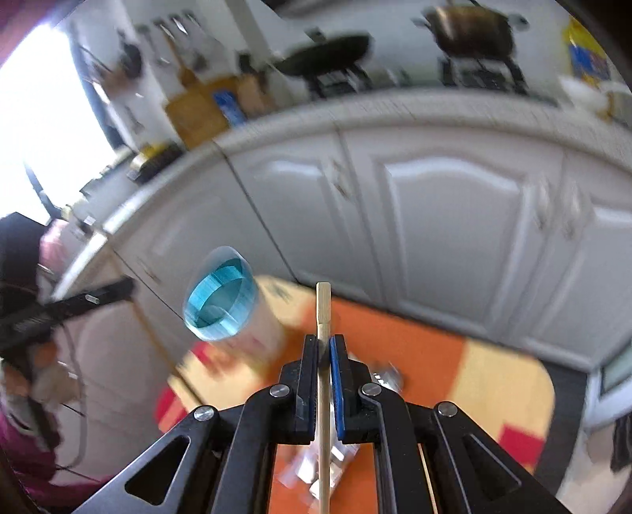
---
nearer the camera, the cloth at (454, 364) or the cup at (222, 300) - the cloth
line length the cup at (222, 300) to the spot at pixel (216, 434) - 0.329 metres
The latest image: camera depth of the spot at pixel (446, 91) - 0.273 metres
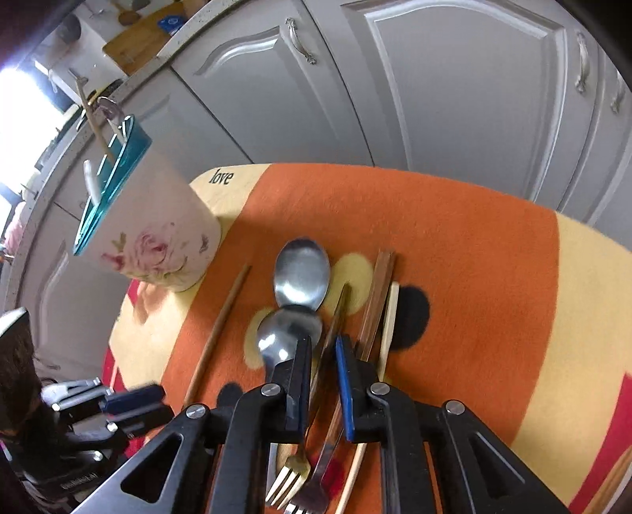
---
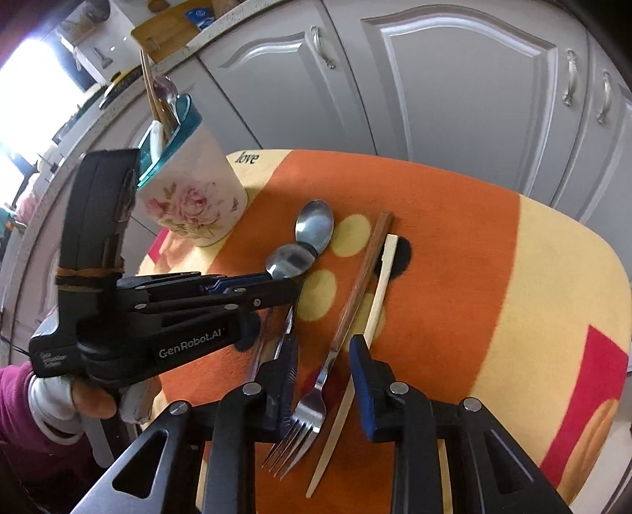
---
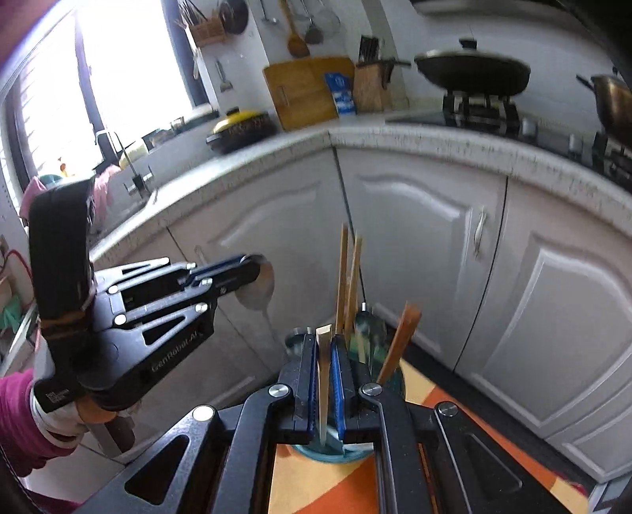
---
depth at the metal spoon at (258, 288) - 0.200 metres
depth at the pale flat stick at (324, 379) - 0.121 metres
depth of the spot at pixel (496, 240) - 0.360 metres
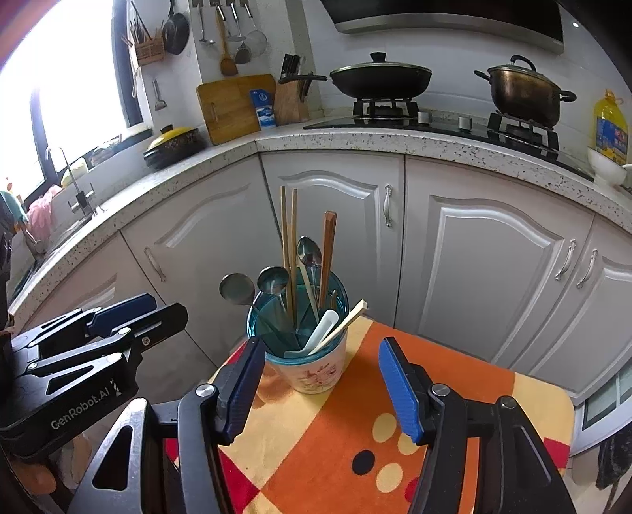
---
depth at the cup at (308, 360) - 0.239 metres
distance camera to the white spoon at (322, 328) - 0.244 metres
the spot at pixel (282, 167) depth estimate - 0.659 metres
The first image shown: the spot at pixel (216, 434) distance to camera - 0.060 metres
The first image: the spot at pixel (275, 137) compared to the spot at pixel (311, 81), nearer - the spot at pixel (275, 137)
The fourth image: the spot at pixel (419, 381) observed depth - 0.304 metres
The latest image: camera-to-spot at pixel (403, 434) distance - 0.255 metres
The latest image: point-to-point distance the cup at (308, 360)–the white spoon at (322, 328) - 0.036 metres
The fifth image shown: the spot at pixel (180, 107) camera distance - 0.772 metres
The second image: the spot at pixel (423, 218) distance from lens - 0.145 metres
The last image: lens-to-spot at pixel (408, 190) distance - 0.488 metres
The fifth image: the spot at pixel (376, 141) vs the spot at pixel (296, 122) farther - the spot at pixel (296, 122)
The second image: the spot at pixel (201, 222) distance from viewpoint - 0.193 metres
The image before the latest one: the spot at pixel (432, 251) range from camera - 0.523 metres
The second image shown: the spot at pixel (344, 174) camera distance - 0.188 metres
